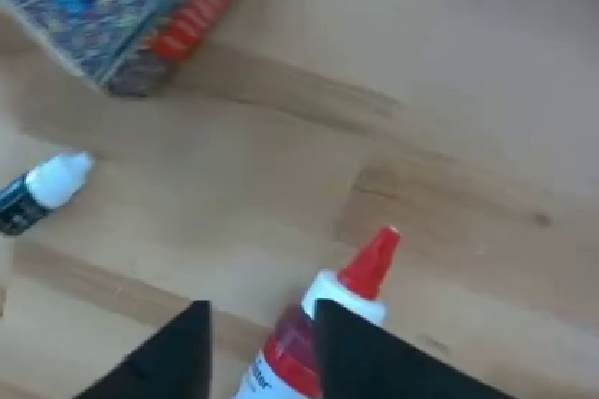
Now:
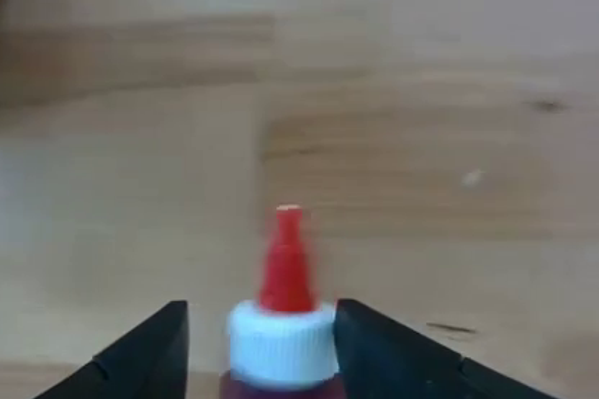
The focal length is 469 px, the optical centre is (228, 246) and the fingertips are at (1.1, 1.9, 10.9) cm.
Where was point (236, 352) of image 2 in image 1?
[306, 298]
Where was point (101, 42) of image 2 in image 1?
[272, 71]
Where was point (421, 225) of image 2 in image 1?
[439, 269]
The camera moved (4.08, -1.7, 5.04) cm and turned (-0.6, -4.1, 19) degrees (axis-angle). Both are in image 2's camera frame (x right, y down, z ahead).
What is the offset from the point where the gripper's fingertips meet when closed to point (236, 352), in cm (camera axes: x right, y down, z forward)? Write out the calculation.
In image 1: (306, 298)
Lens distortion: small
Corrected for the turn = (306, 298) rotated by (0.6, 4.1, -19) degrees = (352, 260)
Shift in x = 352 - 236 = 116 px
Pixels from centre = 352 - 228 = 124 px
Depth = (focal length * move right - pixels from centre * move ahead) / shift = (469 * 4.08 - 124 * 5.04) / 116 = (1913.52 - 624.96) / 116 = 1288.56 / 116 = 11.1 cm
Right of the camera = (x - centre x) * depth / focal length = (236 - 228) * 11.1 / 469 = 0.2 cm
Down from the camera = (y - centre y) * depth / focal length = (352 - 246) * 11.1 / 469 = 2.5 cm
From the fingertips = (right, down, depth) - fingertips = (0.2, 2.5, 11.1) - (1.1, 1.9, 10.9) = (-0.9, 0.6, 0.2) cm
Would closing now pinch that exact spot? yes
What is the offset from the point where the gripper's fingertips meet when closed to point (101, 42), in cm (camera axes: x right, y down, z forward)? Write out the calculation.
In image 1: (272, 71)
Lens distortion: small
Corrected for the turn = (272, 71) rotated by (0.6, 4.1, -19) degrees = (245, 54)
Shift in x = 245 - 101 = 144 px
Pixels from centre = 245 - 228 = 17 px
Depth = (focal length * move right - pixels from centre * move ahead) / shift = (469 * 4.08 - 17 * 5.04) / 144 = (1913.52 - 85.68) / 144 = 1827.84 / 144 = 12.7 cm
Right of the camera = (x - centre x) * depth / focal length = (101 - 228) * 12.7 / 469 = -3.4 cm
Down from the camera = (y - centre y) * depth / focal length = (42 - 246) * 12.7 / 469 = -5.5 cm
From the fingertips = (right, down, depth) - fingertips = (-3.4, -5.5, 12.7) - (1.1, 1.9, 10.9) = (-4.5, -7.4, 1.8) cm
Would closing now pinch that exact spot? no
